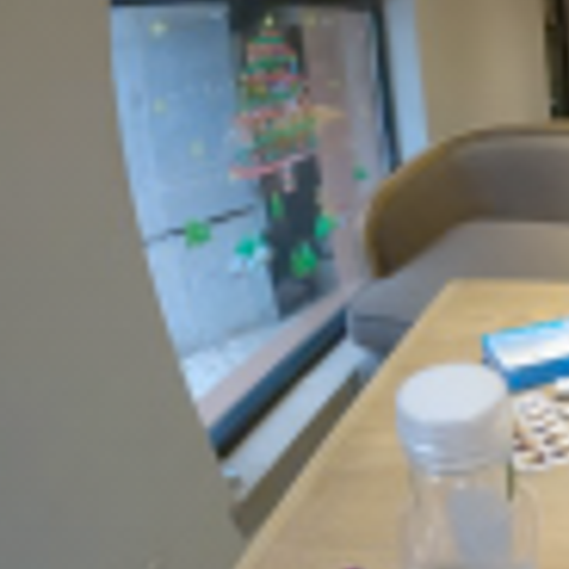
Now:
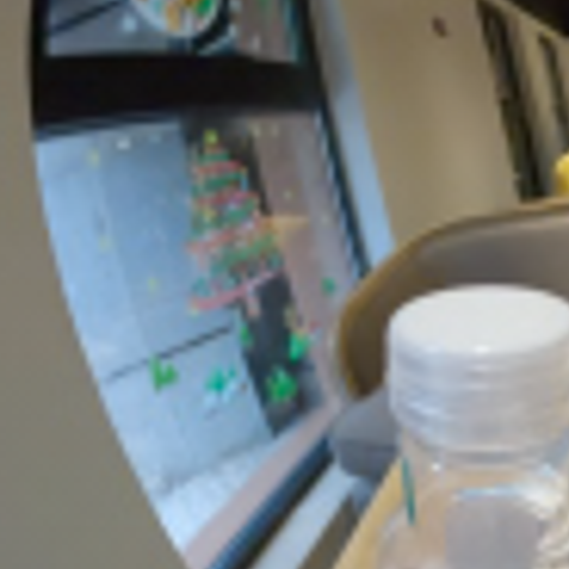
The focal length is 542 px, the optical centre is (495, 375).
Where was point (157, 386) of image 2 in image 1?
[192, 247]
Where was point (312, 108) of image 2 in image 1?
[365, 7]
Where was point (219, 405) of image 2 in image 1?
[245, 270]
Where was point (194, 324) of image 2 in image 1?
[232, 195]
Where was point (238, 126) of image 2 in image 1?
[293, 16]
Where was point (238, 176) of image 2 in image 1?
[288, 60]
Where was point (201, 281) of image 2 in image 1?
[243, 151]
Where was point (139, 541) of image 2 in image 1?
[159, 382]
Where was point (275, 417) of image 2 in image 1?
[288, 298]
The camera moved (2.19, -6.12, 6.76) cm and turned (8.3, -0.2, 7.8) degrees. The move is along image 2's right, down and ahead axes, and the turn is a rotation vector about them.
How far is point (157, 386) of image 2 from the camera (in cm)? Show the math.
Match in image 1: (192, 247)
Lens distortion: too large to triangulate
Estimated depth ≈ 91.8 cm
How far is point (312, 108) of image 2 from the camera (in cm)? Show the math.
Match in image 1: (365, 7)
Lens distortion: too large to triangulate
Estimated depth ≈ 149.3 cm
